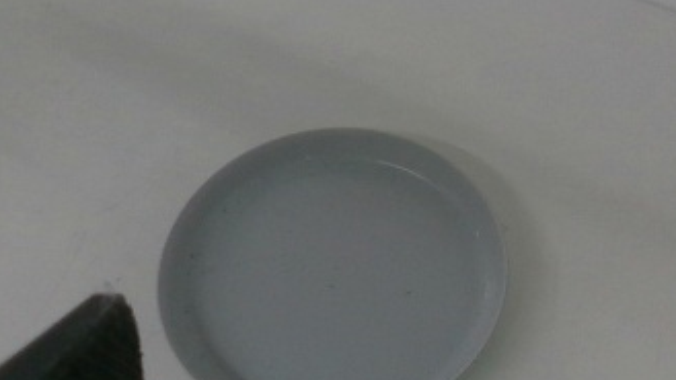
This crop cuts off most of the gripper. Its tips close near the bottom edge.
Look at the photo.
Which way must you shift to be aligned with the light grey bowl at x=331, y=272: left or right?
left
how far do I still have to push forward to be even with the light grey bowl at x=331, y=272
355 mm
